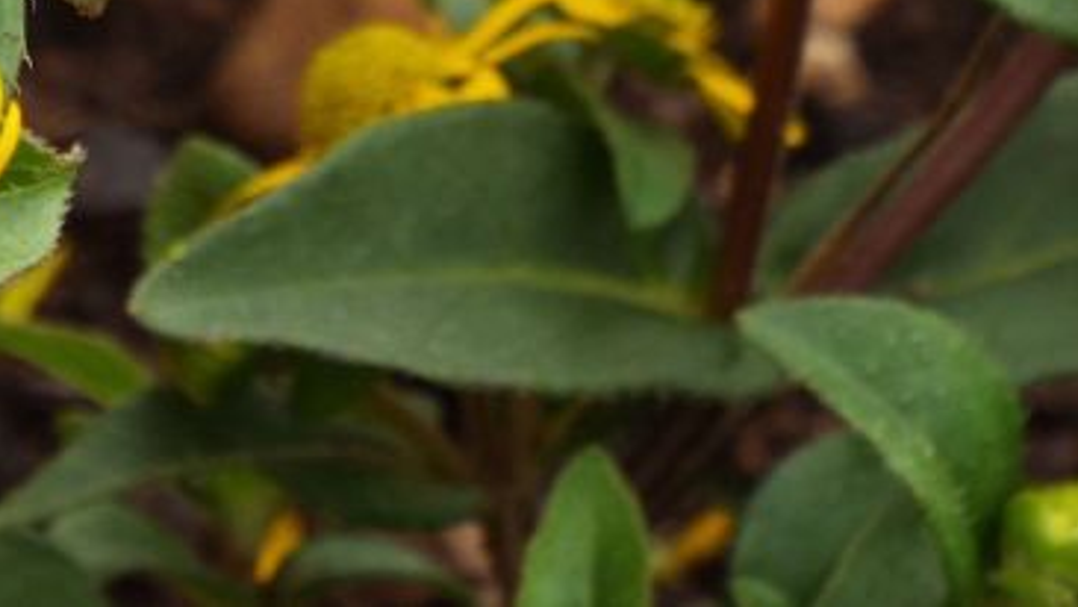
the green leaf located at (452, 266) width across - 0.014 m
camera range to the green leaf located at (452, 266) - 0.278 m
